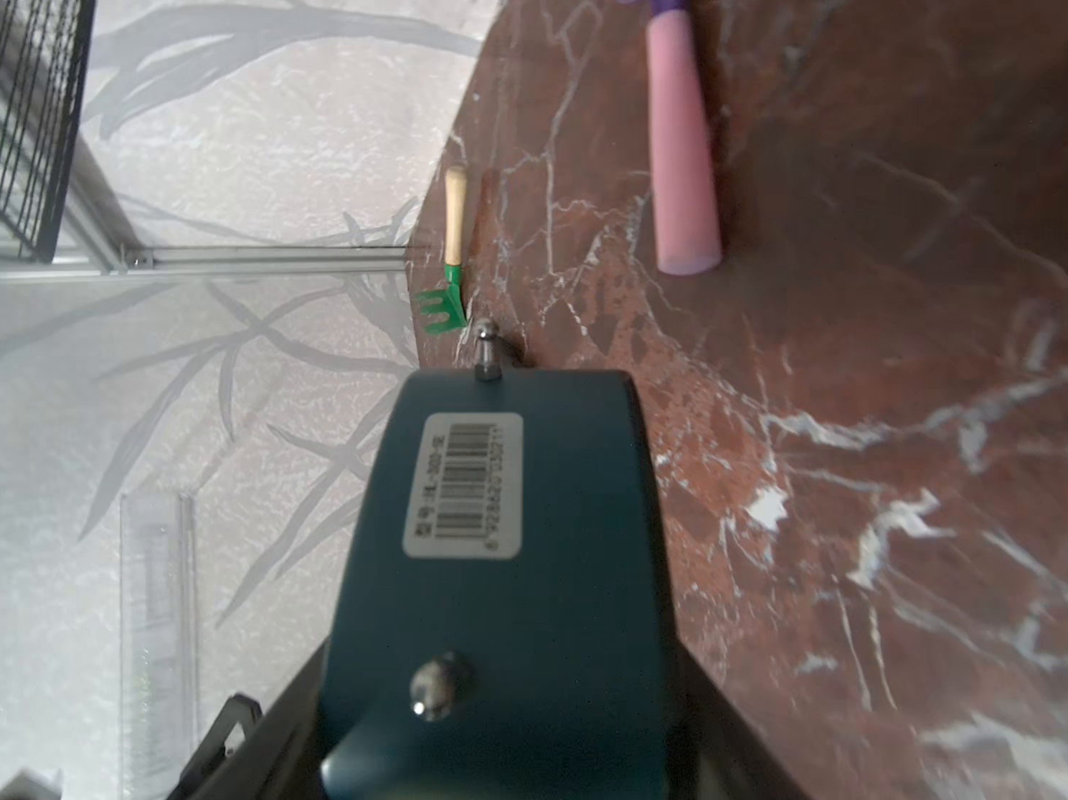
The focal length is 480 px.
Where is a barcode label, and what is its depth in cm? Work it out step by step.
Pixel: (466, 484)
Opposite edges: (462, 558), (464, 413)
Size in pixels = sqrt((464 - 462)^2 + (558 - 413)^2) = 145 px
True size ≈ 2.5 cm
Depth = focal length * true size / size in pixels = 480 * 2.5 / 145 = 8.3 cm
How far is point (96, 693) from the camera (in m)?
0.585
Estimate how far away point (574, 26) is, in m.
0.294
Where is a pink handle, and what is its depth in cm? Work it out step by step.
Pixel: (681, 165)
Opposite edges: (650, 144), (708, 140)
Size in pixels = sqrt((708 - 650)^2 + (144 - 140)^2) = 58 px
True size ≈ 2.4 cm
Depth = focal length * true size / size in pixels = 480 * 2.4 / 58 = 19.9 cm
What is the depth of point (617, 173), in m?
0.269
